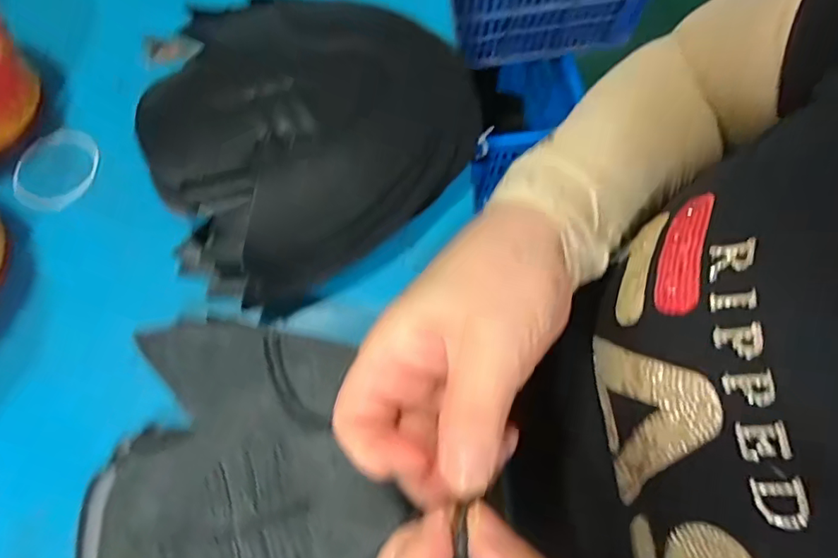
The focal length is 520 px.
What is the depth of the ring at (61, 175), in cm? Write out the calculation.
Edges: (13, 170), (98, 170)
Actual size: about 5.7 cm
Size in the image = 98 - 13 = 85 px
Depth = focal length * actual size / size in the image = 520 * 5.7 / 85 = 34.9 cm
